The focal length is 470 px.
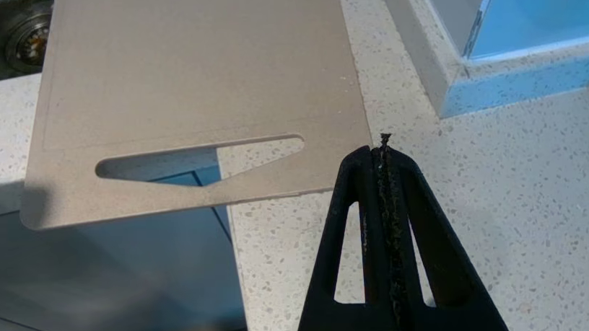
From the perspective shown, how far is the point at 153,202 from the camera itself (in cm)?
32.6

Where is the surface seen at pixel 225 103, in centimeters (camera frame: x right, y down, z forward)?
(-5.1, -4.6, 35.8)

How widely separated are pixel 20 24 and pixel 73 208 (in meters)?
0.543

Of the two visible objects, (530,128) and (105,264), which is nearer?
(530,128)

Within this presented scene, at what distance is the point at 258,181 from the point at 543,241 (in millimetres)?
192

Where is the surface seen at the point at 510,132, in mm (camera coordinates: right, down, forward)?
(157, -24, 328)

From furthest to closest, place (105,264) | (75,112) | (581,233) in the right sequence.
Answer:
(105,264)
(75,112)
(581,233)

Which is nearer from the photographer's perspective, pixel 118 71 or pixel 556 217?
pixel 556 217

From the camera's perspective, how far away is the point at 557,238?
288mm

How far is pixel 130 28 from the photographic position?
404 mm

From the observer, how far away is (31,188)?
342 mm

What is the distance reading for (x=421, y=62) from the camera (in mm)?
341

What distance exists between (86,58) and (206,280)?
0.361 meters

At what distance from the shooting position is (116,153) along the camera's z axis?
0.348 meters

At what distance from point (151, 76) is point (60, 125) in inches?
2.98

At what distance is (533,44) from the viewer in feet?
1.035

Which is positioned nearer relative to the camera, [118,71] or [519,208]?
[519,208]

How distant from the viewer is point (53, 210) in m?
0.332

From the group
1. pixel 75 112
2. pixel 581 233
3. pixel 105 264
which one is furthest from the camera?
pixel 105 264

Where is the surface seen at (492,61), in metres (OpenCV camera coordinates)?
(0.137, -0.072, 0.315)

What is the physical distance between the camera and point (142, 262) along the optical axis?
540mm

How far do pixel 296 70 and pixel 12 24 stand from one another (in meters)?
0.589

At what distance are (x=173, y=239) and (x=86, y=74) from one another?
0.194 m
